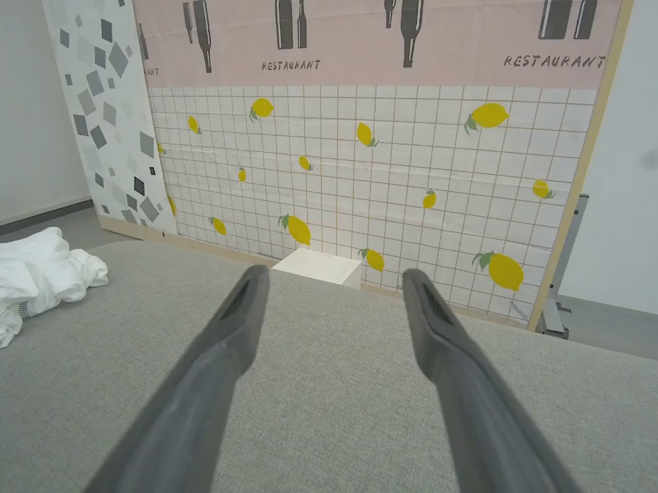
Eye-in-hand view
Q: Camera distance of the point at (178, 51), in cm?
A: 101.3cm.
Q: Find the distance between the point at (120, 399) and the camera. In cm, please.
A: 27.3cm.
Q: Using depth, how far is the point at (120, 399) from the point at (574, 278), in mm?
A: 1083mm.
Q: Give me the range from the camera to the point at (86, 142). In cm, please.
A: 137.5cm.
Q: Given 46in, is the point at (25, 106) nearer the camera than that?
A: Nope.
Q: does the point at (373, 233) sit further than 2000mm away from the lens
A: Nope.
